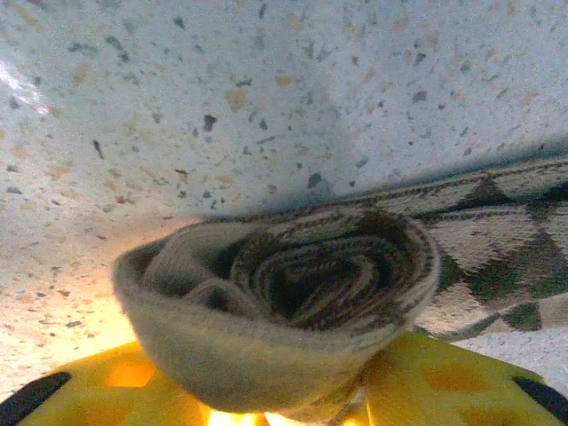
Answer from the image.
The distance from the camera to point [182, 151] is 6.8cm.
Measured point to point, point [55, 226] and point [29, 218] are 0.5cm apart.
Going straight from point [373, 90] to point [182, 151] covers 4.0cm.
From where the picture was taken, point [31, 204] is about 6.7cm away.
In this image, the depth of point [55, 226] is roughly 7.2cm.
Relative to the camera, point [373, 90] sits at a depth of 7.0cm.
